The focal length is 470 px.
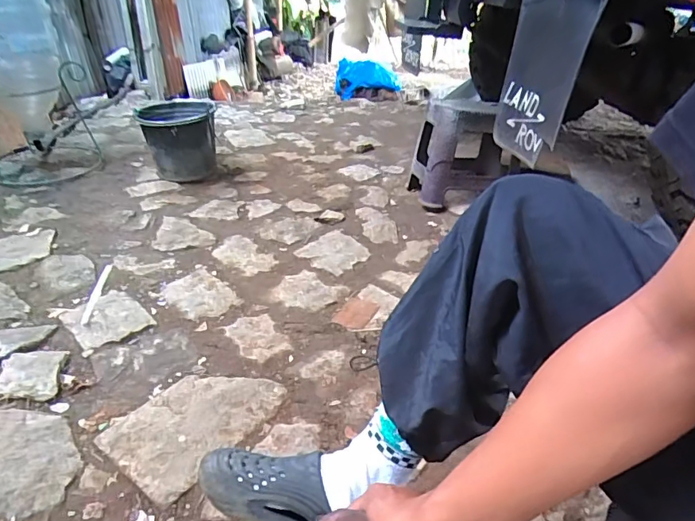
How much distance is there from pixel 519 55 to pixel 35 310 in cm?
128.0

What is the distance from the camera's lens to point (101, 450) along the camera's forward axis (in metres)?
0.731

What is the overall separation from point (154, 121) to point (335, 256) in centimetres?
67.6

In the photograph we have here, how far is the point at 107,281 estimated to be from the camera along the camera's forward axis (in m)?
1.104

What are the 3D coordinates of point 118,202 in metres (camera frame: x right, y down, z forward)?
(-0.687, -0.175, 1.422)

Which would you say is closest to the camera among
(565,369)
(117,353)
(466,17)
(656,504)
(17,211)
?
(565,369)

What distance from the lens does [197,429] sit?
0.764 m

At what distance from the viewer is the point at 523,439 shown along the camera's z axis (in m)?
0.366

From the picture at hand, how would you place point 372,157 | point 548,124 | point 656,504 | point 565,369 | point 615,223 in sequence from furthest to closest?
point 372,157 → point 548,124 → point 615,223 → point 656,504 → point 565,369

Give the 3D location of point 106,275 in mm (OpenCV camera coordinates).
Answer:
(-568, 35, 1119)

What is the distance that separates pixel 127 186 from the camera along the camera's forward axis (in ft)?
4.907

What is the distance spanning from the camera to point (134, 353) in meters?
0.918

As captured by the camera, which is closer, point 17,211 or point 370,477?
point 370,477

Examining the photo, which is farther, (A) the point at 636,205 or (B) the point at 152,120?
(A) the point at 636,205

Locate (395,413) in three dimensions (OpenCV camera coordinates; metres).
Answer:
(0.058, 0.184, 0.569)

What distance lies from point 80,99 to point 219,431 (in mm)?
2108

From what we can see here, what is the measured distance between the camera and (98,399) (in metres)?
0.822

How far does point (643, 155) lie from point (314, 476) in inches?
84.27

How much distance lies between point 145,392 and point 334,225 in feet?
2.448

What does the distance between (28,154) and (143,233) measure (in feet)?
2.375

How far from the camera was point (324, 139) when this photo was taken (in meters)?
2.099

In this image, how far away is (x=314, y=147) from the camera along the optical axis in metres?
1.976
